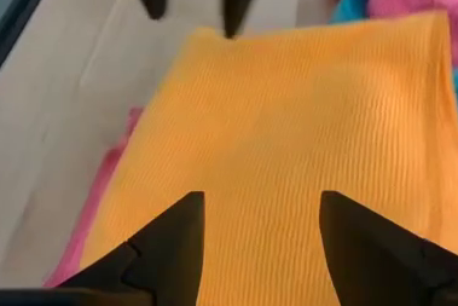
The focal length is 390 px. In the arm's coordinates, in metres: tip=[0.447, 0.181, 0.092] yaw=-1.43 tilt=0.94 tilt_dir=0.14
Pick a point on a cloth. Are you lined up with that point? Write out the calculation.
Cloth: pixel (307, 149)
Going straight down, the gripper lands at: (256, 263)
Offset right in the image ≈ 0.024 m
Offset up in the image ≈ 0.048 m
Image right, in the arm's axes = (cos(yaw), sin(yaw)) = (cos(-1.43), sin(-1.43)) = (0.140, -0.990)
Image up, in the arm's axes = (-sin(yaw), cos(yaw)) = (0.990, 0.140)
Move = offset right × image right + offset up × image up = 0.024 × (0.140, -0.990) + 0.048 × (0.990, 0.140) = (0.051, -0.017) m
Goal = tip + move = (0.447, 0.181) + (0.051, -0.017) = (0.498, 0.164) m
Length of the move = √(0.051² + (-0.017)²) = 0.054 m
Lined up (within 0.02 m)? 0.054 ≥ 0.02, so no
